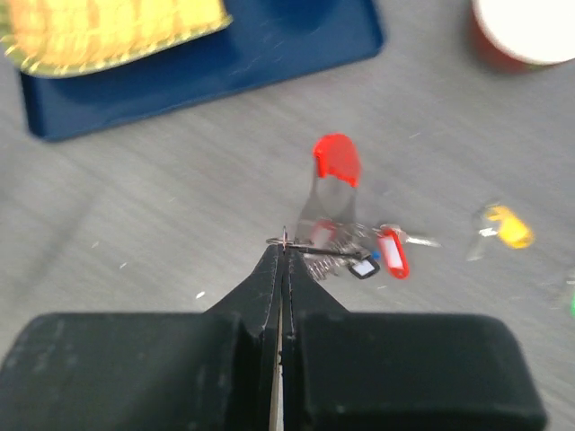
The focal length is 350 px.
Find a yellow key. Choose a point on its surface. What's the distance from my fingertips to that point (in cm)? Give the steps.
Where the fingertips would meet: pixel (282, 257), depth ≈ 14.9 cm
Yellow key: pixel (516, 233), depth ≈ 33.3 cm
Forward = object depth − fingertip depth = 33.3 − 14.9 = 18.4 cm
Right of the fingertips ≈ 22.0 cm
Down from the fingertips ≈ 0.0 cm
Total distance = √(forward² + right² + down²) = √(18.4² + 22.0² + 0.0²) = 28.7 cm
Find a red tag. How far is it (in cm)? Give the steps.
Pixel: (388, 240)
Edges: (383, 230), (403, 278)
Span in the image = √((403 − 383)² + (278 − 230)²) = 52 px
Actual span ≈ 4.9 cm
Depth = focal length × actual span / span in the image = 350 × 4.9 / 52 = 33.0 cm
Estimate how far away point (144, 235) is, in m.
0.337
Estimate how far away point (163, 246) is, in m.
0.336
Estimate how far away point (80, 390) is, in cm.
3.0
